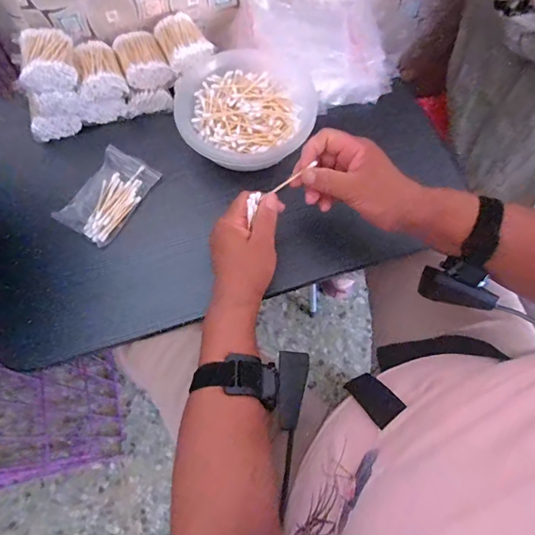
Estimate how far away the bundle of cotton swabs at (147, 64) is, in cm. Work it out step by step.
Edges: (124, 33), (157, 89)
Real span ~ 8.5 cm
Apparent span = sqrt((157 - 124)**2 + (89 - 33)**2) = 65 px
Focal length ~ 410 px
Depth = focal length * real span / apparent span = 410 * 8.5 / 65 = 53.6 cm
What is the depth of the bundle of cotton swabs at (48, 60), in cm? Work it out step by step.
Edges: (48, 28), (48, 92)
Real span ~ 7.6 cm
Apparent span = 92 - 28 = 64 px
Depth = focal length * real span / apparent span = 410 * 7.6 / 64 = 48.7 cm
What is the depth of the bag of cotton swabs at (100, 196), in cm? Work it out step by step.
Edges: (136, 157), (78, 232)
Real span ~ 11.7 cm
Apparent span = sqrt((136 - 78)**2 + (232 - 157)**2) = 95 px
Depth = focal length * real span / apparent span = 410 * 11.7 / 95 = 50.5 cm
